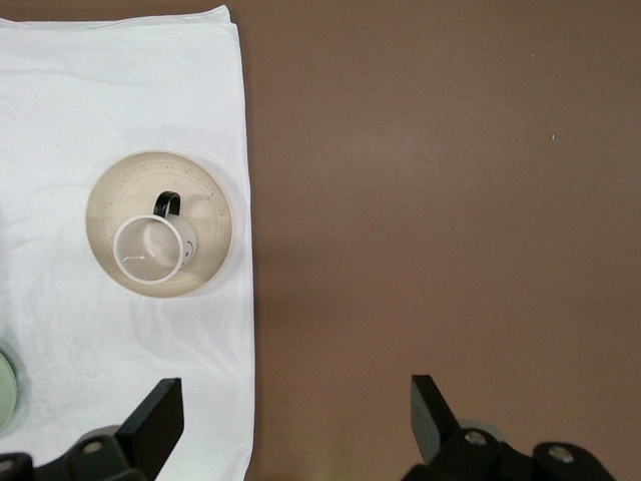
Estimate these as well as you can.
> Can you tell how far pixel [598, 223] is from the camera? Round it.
0.62 m.
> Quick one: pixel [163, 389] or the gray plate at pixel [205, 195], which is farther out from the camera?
The gray plate at pixel [205, 195].
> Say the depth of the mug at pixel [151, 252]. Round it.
0.61 m.
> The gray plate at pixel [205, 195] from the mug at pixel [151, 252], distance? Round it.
0.13 m.
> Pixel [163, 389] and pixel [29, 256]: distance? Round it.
0.63 m.
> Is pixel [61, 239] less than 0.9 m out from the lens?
Yes.
